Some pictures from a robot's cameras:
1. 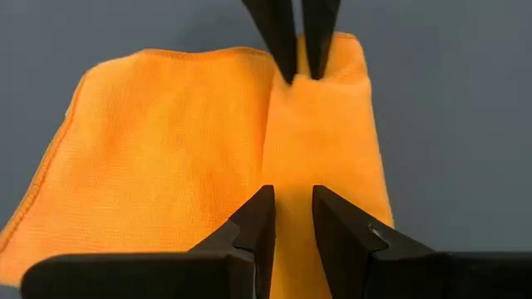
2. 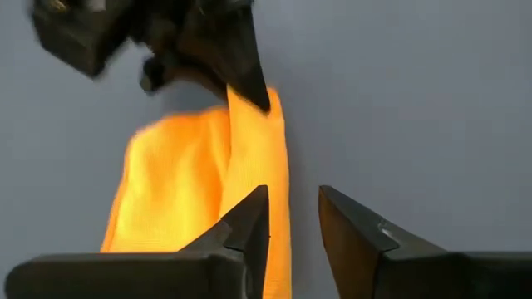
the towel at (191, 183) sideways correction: 2.8 inches left
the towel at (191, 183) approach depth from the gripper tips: 3.6 inches
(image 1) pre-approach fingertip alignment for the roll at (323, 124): 0.7 inches right / 0.9 inches up
